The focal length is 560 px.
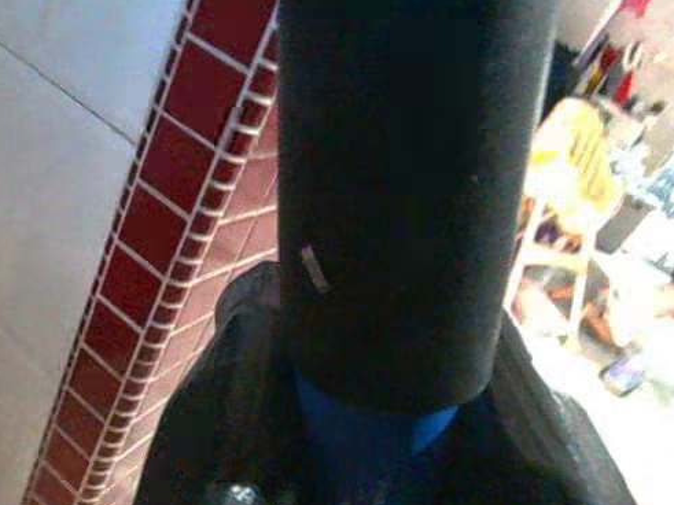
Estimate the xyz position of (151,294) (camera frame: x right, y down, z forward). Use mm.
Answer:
(-120, 27, 352)

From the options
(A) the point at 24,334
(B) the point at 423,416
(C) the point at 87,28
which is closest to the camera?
(B) the point at 423,416

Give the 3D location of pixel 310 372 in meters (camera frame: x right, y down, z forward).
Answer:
(-0.003, 0.013, 0.059)

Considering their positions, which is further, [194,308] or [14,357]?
[14,357]

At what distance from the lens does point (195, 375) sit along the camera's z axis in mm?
64

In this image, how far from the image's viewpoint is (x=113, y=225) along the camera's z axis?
1.156 ft

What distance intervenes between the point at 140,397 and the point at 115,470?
0.099m

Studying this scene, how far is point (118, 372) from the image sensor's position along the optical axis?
38.5 cm

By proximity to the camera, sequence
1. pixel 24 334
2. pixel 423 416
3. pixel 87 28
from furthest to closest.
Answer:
pixel 24 334 > pixel 87 28 > pixel 423 416

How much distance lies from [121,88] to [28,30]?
0.089 m

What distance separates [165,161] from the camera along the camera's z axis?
32.0 cm

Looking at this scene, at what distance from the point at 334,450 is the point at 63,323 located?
1.319 ft

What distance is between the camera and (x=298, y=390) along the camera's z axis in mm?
62

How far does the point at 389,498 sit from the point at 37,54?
383 millimetres

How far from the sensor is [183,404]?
6.1 centimetres

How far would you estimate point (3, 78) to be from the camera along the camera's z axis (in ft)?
1.215

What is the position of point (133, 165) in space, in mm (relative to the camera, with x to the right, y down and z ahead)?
(-124, -53, 332)

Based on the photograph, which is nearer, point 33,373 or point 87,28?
point 87,28

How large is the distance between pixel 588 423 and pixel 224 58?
264mm

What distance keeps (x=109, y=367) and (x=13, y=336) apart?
120mm

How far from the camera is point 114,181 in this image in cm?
34.6

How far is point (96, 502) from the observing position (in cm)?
45.2
